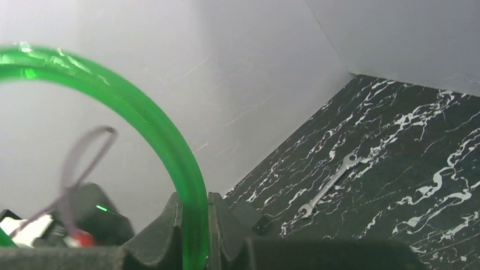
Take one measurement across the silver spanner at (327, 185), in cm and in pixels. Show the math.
Real size ≈ 16.1 cm
Edges: (305, 210), (355, 156)
Size in the image = √((355 − 305)² + (210 − 156)²) = 74 px
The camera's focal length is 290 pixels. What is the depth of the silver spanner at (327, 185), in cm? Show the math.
Distance from the camera = focal length × real size / size in the image = 290 × 16.1 / 74 = 63.1 cm
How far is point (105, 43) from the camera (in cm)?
68.9
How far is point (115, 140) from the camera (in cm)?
79.3
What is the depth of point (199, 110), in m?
0.81
